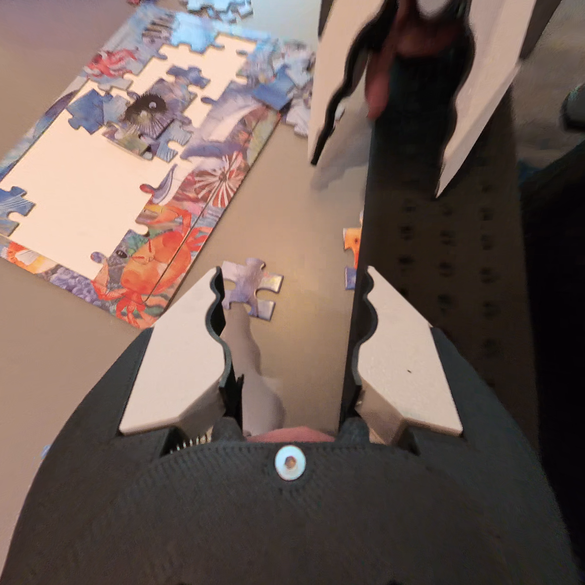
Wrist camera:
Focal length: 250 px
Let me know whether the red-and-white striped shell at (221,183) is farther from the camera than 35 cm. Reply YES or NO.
NO
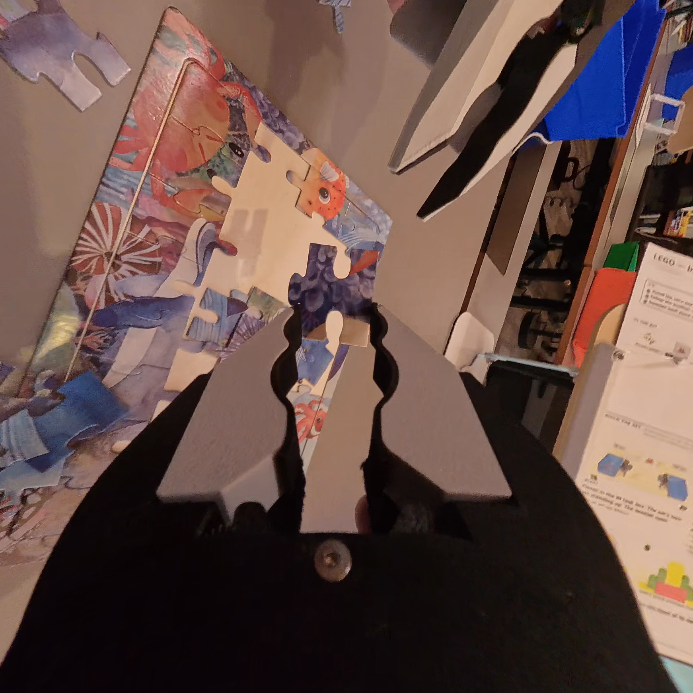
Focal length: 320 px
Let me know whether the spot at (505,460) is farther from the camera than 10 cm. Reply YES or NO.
NO
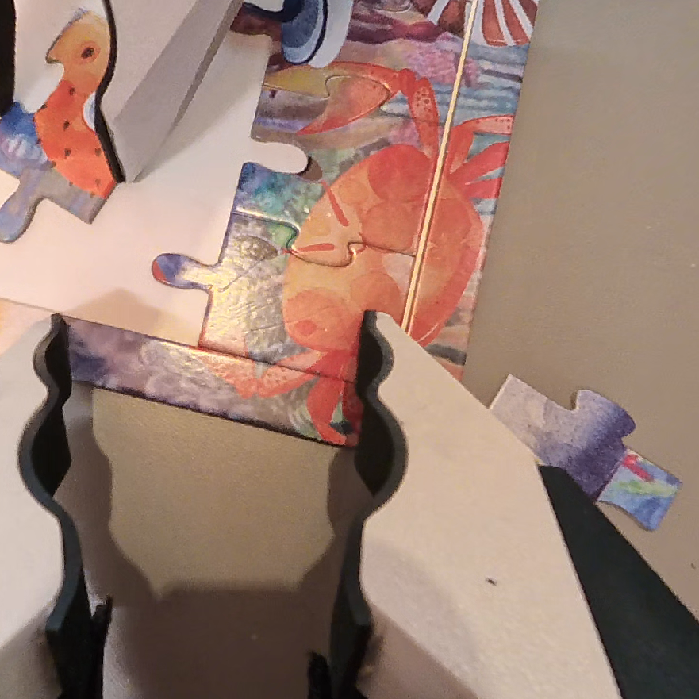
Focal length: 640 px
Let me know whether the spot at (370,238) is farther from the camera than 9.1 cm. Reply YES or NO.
YES
